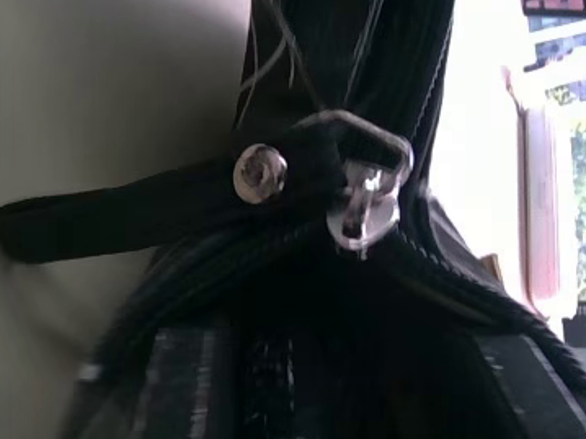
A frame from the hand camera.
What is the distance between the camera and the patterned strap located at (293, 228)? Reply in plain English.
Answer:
There isn't a patterned strap in this view.
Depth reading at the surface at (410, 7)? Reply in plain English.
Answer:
8 centimeters or so.
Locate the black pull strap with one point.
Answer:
(111, 211)
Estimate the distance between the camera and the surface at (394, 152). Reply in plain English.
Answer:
Its depth is about 7 centimeters.
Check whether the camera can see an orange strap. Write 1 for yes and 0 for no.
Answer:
0
